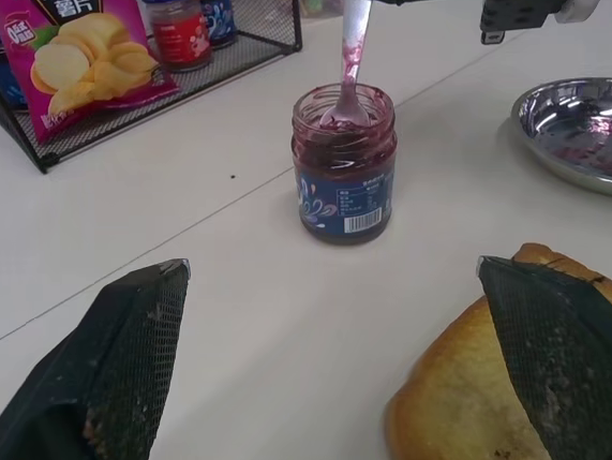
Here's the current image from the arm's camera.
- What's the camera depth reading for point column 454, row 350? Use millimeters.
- Maybe 182 mm.
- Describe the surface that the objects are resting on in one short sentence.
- The objects are on a white tabletop with a thin seam running across it.
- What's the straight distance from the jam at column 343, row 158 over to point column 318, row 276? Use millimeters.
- It's about 70 mm.
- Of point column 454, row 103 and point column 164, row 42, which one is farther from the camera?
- Point column 164, row 42 is further away.
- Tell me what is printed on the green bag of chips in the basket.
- The bag is purple-pink, not green; it shows potato chips.
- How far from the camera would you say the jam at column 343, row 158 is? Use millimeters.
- 215 mm.
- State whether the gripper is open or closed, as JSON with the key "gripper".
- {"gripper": "open"}
